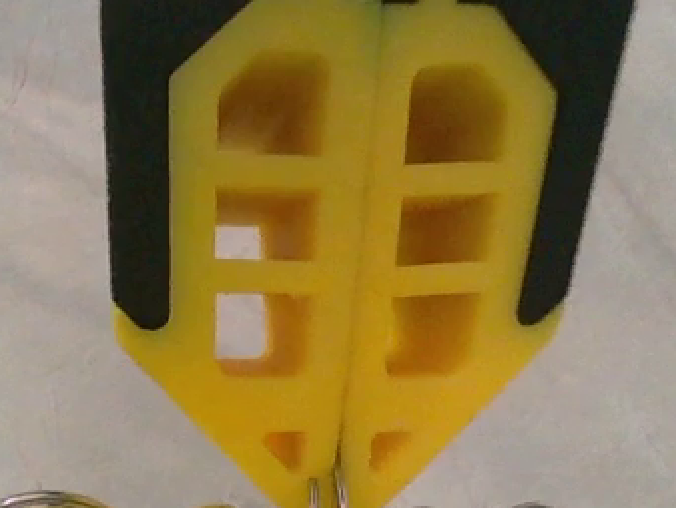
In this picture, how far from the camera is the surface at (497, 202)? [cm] ~8.7 cm
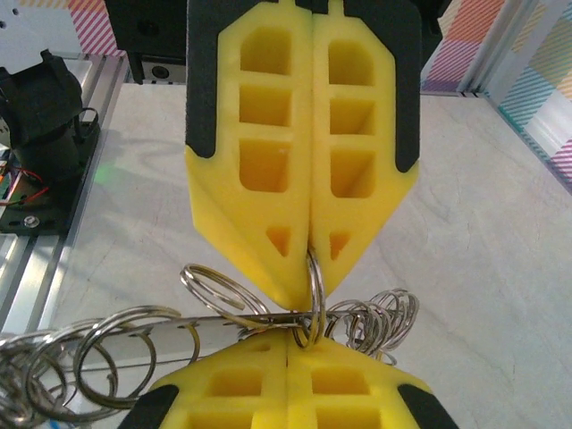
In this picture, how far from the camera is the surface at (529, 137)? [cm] ~65.6 cm
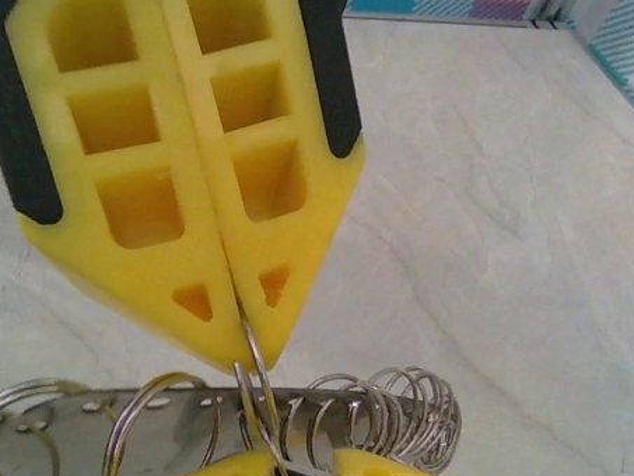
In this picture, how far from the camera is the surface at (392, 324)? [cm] ~38.6 cm
